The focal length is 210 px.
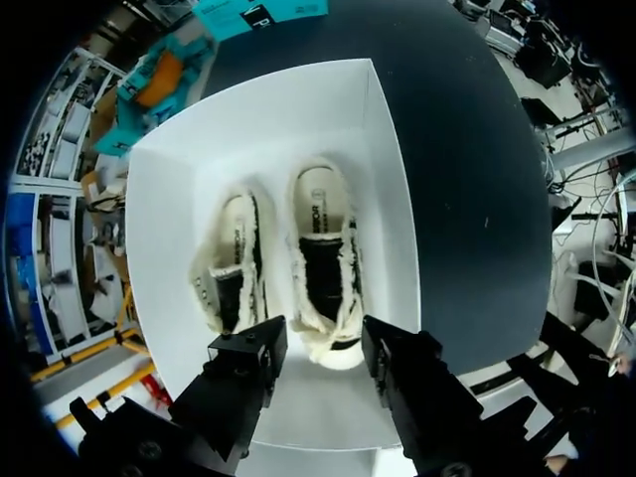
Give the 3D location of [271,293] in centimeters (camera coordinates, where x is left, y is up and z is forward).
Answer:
(7.3, -6.8, 28.1)

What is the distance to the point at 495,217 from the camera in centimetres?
24.4

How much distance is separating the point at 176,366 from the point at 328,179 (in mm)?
318

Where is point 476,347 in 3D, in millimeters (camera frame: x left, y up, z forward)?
(-257, -173, 253)

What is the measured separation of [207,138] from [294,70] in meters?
0.156

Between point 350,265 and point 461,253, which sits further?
point 461,253

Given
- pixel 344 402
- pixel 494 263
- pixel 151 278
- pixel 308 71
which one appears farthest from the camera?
pixel 494 263

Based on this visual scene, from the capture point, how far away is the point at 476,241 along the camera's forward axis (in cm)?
25.0

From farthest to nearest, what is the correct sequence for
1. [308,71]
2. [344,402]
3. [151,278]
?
[344,402] > [151,278] > [308,71]

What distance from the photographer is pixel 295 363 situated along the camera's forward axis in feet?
0.936

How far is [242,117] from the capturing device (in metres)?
0.198

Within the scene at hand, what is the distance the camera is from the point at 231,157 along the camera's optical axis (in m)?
0.286

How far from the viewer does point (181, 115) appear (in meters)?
0.155

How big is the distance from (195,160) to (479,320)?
0.528 meters

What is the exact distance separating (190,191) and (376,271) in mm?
314

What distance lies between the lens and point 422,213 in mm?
260

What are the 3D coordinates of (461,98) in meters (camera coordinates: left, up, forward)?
(-0.239, 0.253, 0.239)

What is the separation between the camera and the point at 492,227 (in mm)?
245

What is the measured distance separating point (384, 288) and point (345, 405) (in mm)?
168

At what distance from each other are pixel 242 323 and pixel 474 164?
1.246ft

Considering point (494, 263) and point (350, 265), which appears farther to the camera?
point (494, 263)

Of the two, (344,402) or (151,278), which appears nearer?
(151,278)

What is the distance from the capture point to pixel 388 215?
0.723 ft
